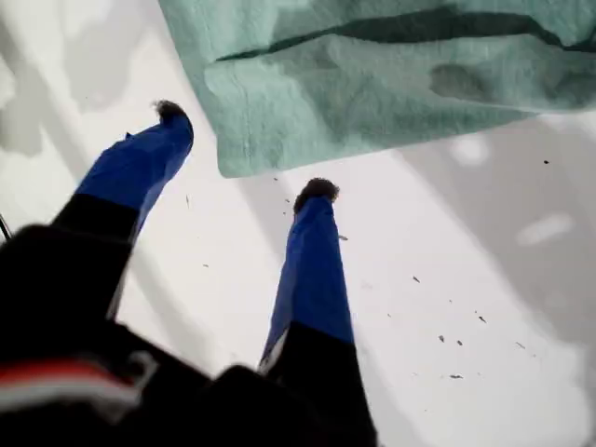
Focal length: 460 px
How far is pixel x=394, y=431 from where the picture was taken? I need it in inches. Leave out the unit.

12.2

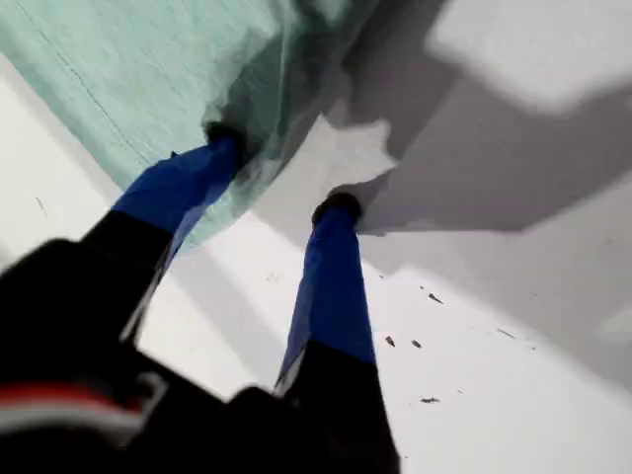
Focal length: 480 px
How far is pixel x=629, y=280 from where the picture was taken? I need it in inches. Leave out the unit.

4.8

